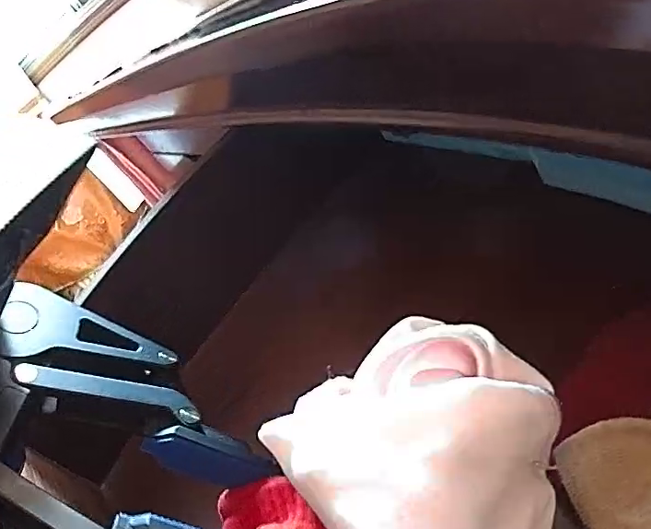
<question>Kindly provide the distance between the surface at column 206, row 509 and the surface at column 366, row 46.</question>
<answer>21.1 centimeters.</answer>
<question>What is the direct line distance between the surface at column 249, row 241 and the surface at column 476, row 283?</question>
<answer>14.9 centimeters.</answer>
<question>Between the surface at column 476, row 283 and the surface at column 394, row 36, which is at greater depth?</question>
<answer>The surface at column 476, row 283.</answer>
<question>Would the surface at column 206, row 509 be more than 10 centimeters from the camera in this shot? Answer yes or no.</question>
<answer>Yes.</answer>
<question>Please tell me the depth of the surface at column 595, row 201 as seen from the camera.</question>
<answer>23.5 centimeters.</answer>
<question>how far is the surface at column 295, row 315 from the surface at column 394, row 36 in real life</question>
<answer>19.3 centimeters.</answer>
